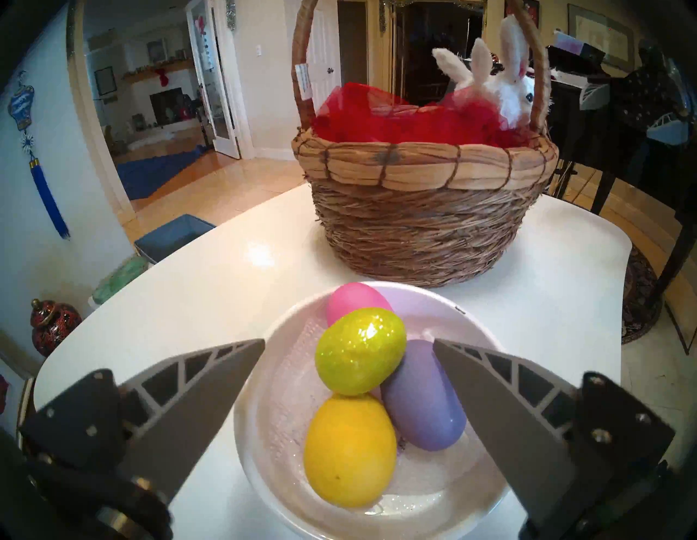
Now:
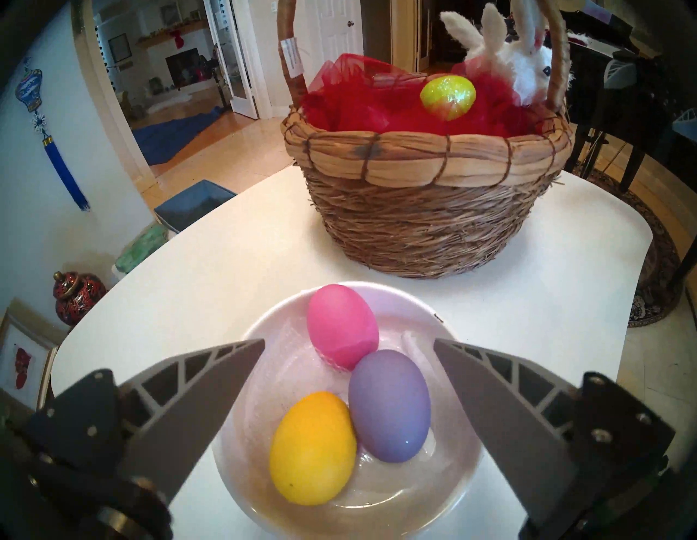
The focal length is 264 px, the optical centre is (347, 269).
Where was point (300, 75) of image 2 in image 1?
[309, 99]
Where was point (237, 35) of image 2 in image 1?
[221, 76]
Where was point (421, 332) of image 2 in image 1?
[441, 328]
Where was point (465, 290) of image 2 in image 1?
[469, 297]
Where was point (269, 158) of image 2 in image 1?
[250, 196]
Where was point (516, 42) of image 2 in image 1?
[501, 73]
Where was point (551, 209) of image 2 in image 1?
[536, 225]
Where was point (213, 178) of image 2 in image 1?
[194, 213]
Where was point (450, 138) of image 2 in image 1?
[459, 147]
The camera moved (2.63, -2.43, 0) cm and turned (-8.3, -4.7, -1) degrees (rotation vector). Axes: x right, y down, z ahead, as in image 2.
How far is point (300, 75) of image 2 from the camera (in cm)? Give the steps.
Same point in image 1: (309, 99)
Lens distortion: too large to triangulate
Depth by eye ≈ 20.7 cm
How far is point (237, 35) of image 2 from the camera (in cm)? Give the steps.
Same point in image 1: (221, 76)
Lens distortion: too large to triangulate
Depth by eye ≈ 243.5 cm
